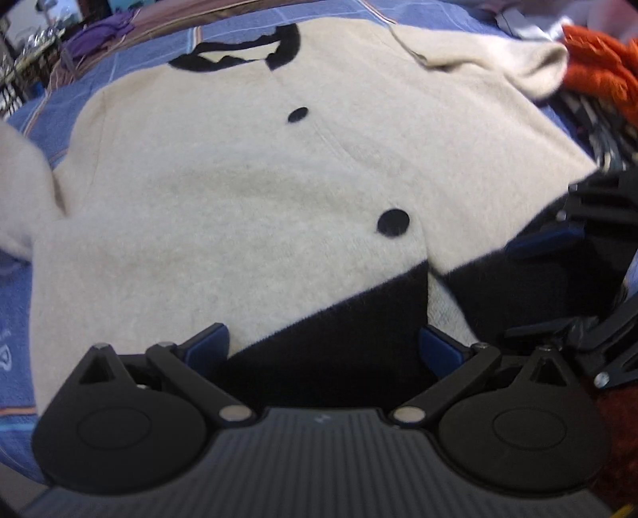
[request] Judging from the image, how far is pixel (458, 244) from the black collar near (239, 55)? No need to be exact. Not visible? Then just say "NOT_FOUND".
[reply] 32 centimeters
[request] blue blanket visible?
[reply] yep
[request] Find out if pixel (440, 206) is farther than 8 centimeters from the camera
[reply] yep
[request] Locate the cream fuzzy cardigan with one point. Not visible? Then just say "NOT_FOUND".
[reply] (223, 191)
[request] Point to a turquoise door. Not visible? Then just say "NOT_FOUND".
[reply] NOT_FOUND
